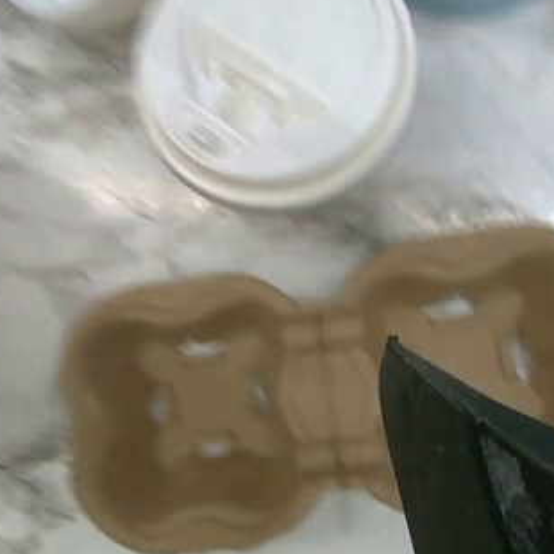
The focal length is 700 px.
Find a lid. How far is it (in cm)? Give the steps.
Location: (276, 65)
Opposite edges: (136, 67), (415, 67)
Span in the image = 415 − 136 = 279 px
Actual span ≈ 8.5 cm
Depth = focal length × actual span ÷ span in the image = 700 × 8.5 ÷ 279 = 21.3 cm
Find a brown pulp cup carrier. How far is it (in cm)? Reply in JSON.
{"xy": [224, 404], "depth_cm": 31.2}
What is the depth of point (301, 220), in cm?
31.0
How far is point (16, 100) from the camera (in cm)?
33.6
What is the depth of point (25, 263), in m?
0.333
